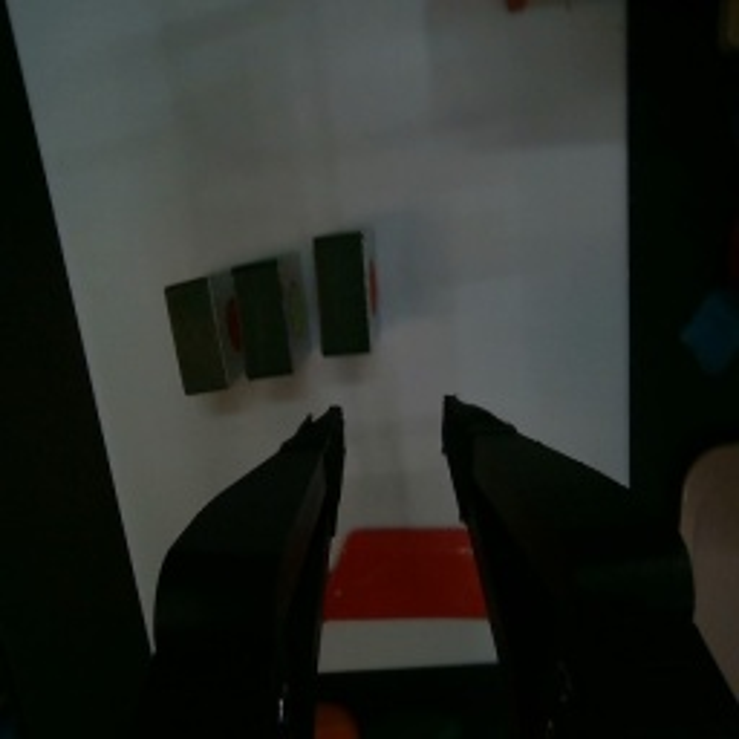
Can you tell me which is farther away, point 203,532 or point 376,495? Return JSON.
=> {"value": "point 376,495"}
Could you check which is nearer to the camera, point 555,56 or point 142,290? Return JSON.
=> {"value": "point 555,56"}
Using depth, how far is the red knife at 437,573 from point 142,290? I need it in millimeters. No need to be exact. Return JSON.
=> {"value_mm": 186}
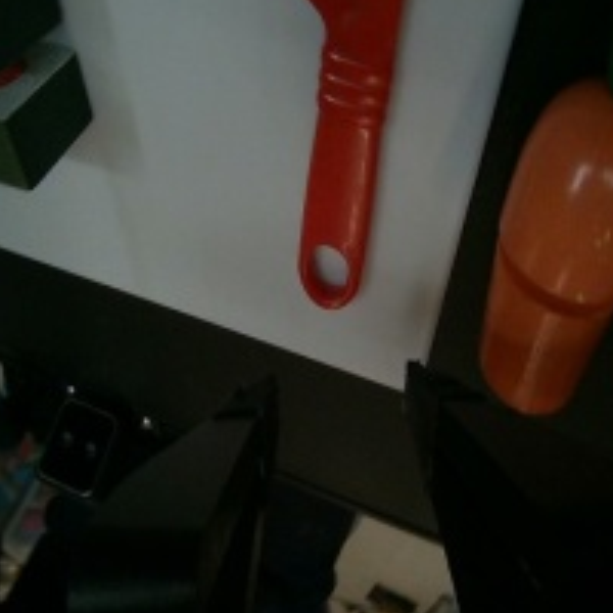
Can you tell me which is farther away, point 308,105 or point 209,482? Return JSON.
=> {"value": "point 308,105"}
Could you check which is nearer to the camera, point 246,418 or point 396,442? Return JSON.
=> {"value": "point 246,418"}
Using depth, how far is point 547,458 from point 308,105? I need it in millimeters. No need to be exact. Return JSON.
=> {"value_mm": 122}
